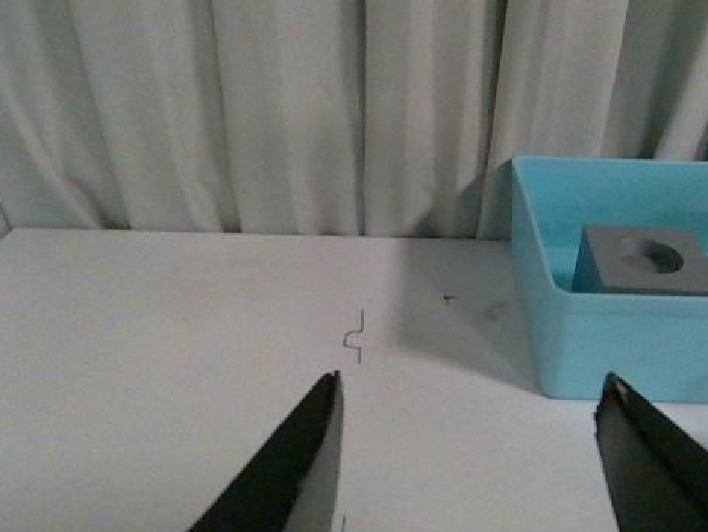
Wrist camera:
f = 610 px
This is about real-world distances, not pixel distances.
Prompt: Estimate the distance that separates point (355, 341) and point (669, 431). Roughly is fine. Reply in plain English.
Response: Best guess: 18 inches.

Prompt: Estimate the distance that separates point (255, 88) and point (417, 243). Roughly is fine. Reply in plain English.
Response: Best guess: 9 inches.

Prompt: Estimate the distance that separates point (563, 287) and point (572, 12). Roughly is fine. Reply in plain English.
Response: Best guess: 10 inches.

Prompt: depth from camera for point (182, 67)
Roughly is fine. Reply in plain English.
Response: Somewhere near 22 inches.

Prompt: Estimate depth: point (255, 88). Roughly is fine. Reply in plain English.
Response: It's roughly 22 inches from the lens.

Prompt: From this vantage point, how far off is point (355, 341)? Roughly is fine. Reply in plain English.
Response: Maybe 21 inches.

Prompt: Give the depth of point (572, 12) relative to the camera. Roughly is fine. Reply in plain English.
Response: Approximately 19 inches.

